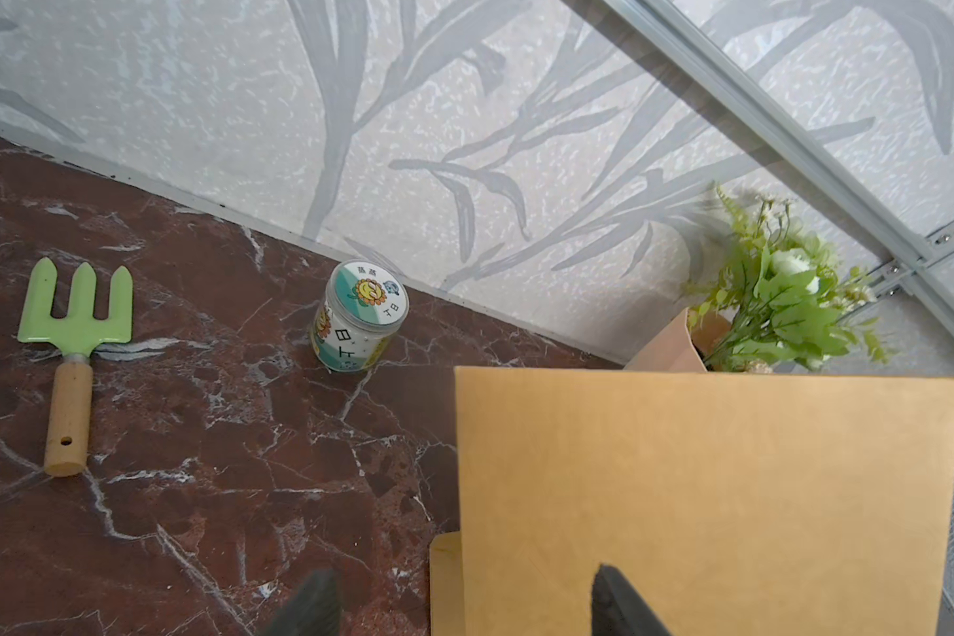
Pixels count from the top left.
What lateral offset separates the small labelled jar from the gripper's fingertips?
left: 3.8 inches
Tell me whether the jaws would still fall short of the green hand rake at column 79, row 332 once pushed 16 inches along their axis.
no
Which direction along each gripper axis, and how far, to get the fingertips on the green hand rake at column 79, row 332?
left: 12.4 inches, then down: 2.7 inches, then forward: 10.4 inches
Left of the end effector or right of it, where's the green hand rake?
left
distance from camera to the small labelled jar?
16.8 inches
